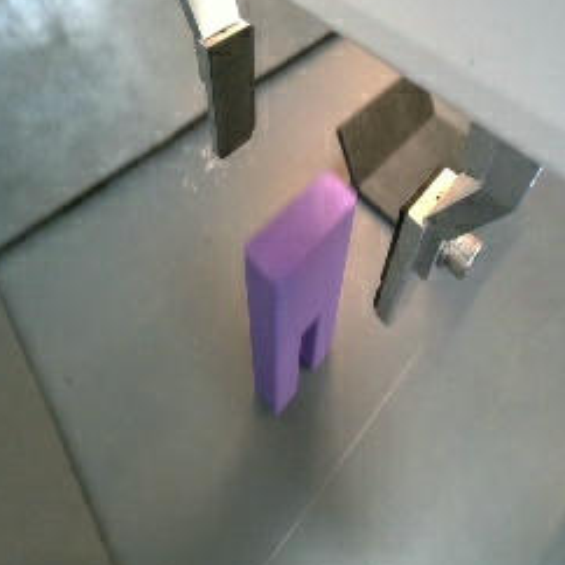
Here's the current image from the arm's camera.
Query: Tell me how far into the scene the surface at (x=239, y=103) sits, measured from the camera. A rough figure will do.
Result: 0.15 m
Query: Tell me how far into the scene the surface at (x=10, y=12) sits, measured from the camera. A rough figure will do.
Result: 0.27 m
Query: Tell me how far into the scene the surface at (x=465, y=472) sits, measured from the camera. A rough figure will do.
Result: 0.21 m
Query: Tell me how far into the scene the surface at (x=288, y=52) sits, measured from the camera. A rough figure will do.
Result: 0.39 m
